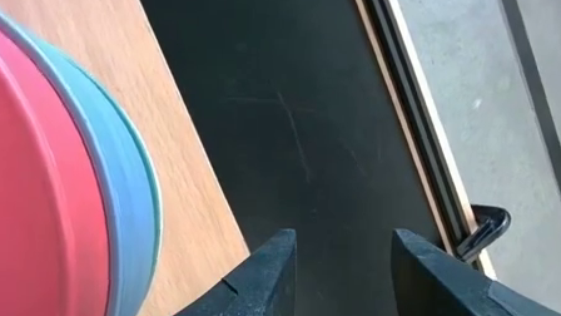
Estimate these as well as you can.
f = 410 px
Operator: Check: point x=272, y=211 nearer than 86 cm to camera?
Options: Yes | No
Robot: Yes
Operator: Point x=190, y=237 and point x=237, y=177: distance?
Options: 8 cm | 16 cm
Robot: 16 cm
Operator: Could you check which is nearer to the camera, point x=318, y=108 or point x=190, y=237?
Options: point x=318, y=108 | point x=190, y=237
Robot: point x=190, y=237
